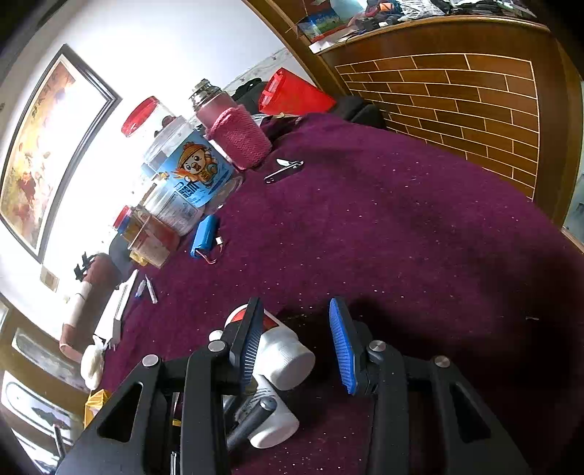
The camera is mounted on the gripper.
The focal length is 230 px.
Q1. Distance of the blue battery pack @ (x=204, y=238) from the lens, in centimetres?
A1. 29.3 cm

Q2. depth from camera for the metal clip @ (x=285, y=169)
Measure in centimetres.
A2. 28.2 cm

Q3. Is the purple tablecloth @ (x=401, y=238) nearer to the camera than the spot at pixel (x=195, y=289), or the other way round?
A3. the purple tablecloth @ (x=401, y=238)

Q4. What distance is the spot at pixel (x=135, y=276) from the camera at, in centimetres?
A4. 50.9 cm

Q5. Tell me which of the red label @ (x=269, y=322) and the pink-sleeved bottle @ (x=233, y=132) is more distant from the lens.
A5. the pink-sleeved bottle

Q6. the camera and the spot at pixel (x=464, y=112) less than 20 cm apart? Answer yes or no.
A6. no

